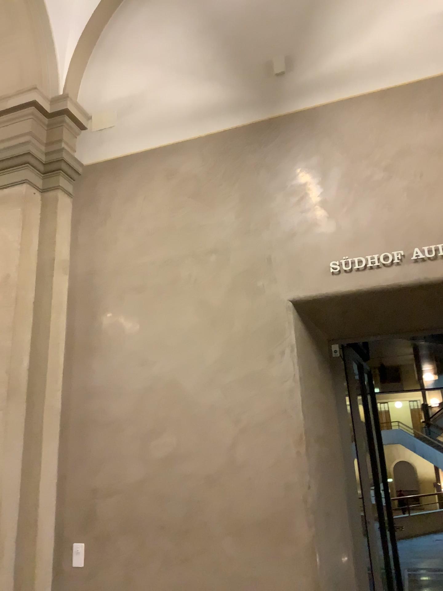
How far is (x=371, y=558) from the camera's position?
3.76m

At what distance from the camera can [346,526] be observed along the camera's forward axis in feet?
11.0

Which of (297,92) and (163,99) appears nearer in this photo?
(297,92)

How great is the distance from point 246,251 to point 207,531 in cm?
188

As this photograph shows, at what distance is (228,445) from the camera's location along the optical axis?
3.22 metres

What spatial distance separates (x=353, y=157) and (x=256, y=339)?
147 cm

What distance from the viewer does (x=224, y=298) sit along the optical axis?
3531mm

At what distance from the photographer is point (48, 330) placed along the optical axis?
379 cm

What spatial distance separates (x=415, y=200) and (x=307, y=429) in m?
1.66

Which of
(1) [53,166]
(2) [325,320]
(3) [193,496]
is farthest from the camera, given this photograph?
(1) [53,166]

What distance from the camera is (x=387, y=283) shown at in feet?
10.4

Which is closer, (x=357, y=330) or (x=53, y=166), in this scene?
(x=357, y=330)

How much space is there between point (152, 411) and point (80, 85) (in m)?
3.17

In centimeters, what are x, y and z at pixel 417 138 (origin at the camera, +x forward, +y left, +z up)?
(338, -136, 104)

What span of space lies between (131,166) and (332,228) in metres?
1.82

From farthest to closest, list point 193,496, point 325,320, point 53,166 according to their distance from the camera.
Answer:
point 53,166 > point 325,320 > point 193,496

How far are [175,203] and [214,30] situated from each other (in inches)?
65.5

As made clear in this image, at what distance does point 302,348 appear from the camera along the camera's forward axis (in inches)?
132

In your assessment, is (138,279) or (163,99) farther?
(163,99)

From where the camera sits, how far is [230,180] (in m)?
3.79

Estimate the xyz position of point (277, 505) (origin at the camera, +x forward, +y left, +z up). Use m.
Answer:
(3.00, -0.34, -1.32)

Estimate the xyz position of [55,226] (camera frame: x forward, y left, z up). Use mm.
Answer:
(4016, 1350, 514)

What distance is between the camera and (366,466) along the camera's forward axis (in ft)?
13.1
